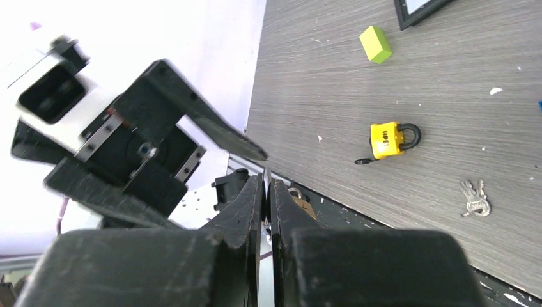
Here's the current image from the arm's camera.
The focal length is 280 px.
Query: Does the surface at column 313, row 233 fall at a range of less than 60 mm from the camera?
Result: yep
Query: Does the surface at column 159, row 126 fall at a range of less than 300 mm from the camera?
Result: yep
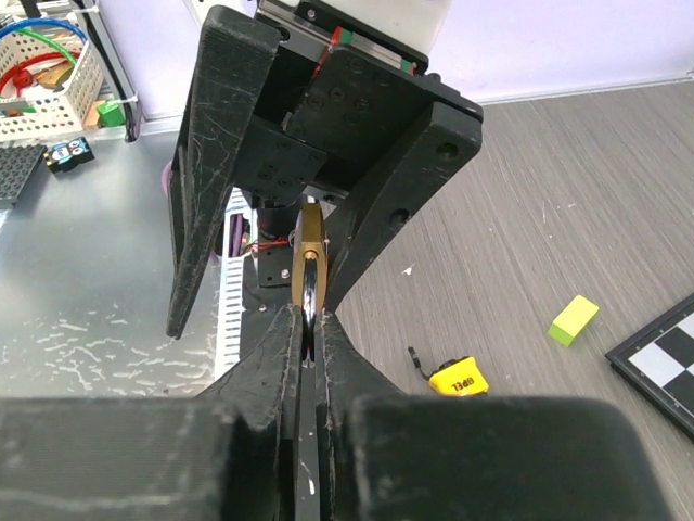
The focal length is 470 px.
Query: Does the surface at column 329, row 92 fall at a range of less than 200 mm from the camera?
Result: yep
Query: Does the surface at column 526, row 341 fall at a range of less than 200 mm from the camera?
Result: nope
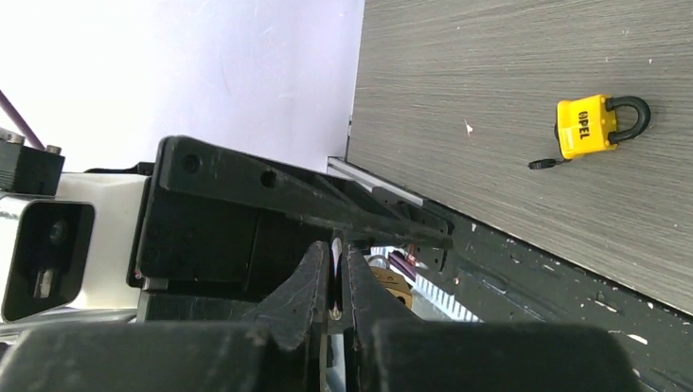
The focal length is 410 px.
Query: Does the surface at column 79, row 233 fall at a range of less than 87 mm from the camera?
Result: nope
Query: Does the surface at column 216, row 29 fall at a range of less than 1000 mm from the camera?
Result: yep
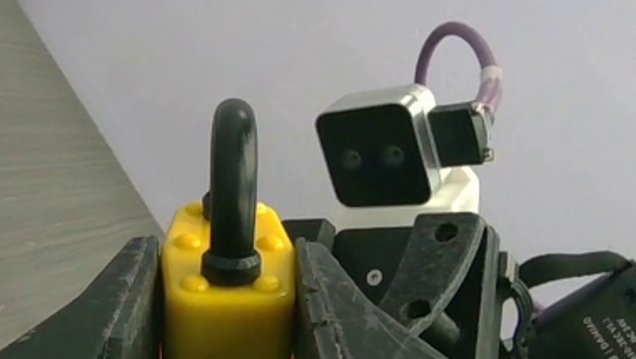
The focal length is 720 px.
Query: Does the surface at column 171, row 338 fall at a range of less than 70 mm from the camera?
Result: nope
Query: Does the surface at column 394, row 206 fall at a range of less than 200 mm from the camera?
Result: nope
